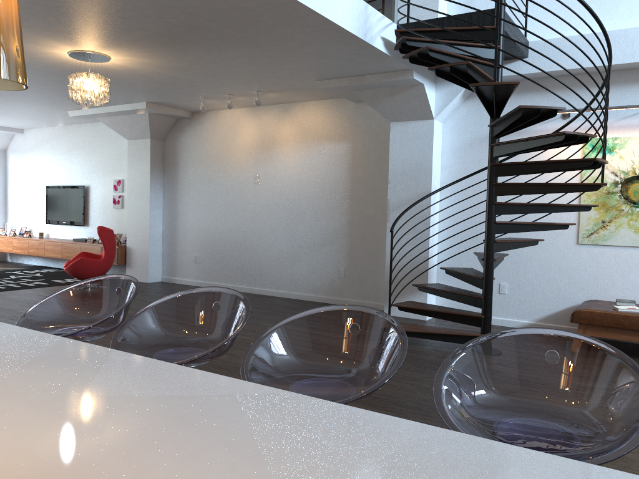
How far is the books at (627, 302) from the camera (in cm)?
589.5
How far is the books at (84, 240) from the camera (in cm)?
1101.1
